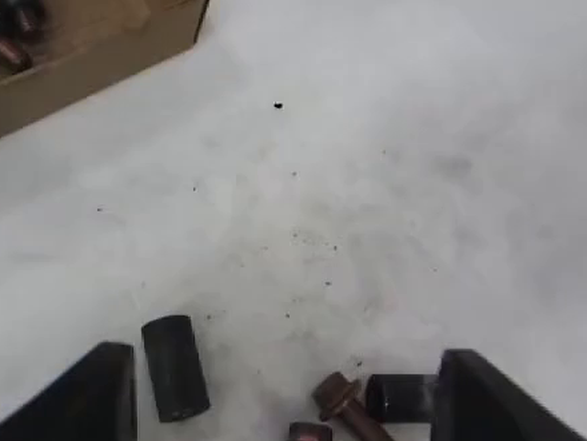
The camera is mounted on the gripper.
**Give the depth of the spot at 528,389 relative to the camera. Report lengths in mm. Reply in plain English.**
The estimated depth of the spot at 528,389 from the camera is 274 millimetres.

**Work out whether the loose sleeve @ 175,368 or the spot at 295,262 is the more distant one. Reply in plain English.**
Of the loose sleeve @ 175,368 and the spot at 295,262, the one sitting further away is the spot at 295,262.

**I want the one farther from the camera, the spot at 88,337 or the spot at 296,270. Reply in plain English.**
Given the spot at 88,337 and the spot at 296,270, the farther one from the lens is the spot at 296,270.

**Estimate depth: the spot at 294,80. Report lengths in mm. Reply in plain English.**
The spot at 294,80 is at a depth of 315 millimetres.

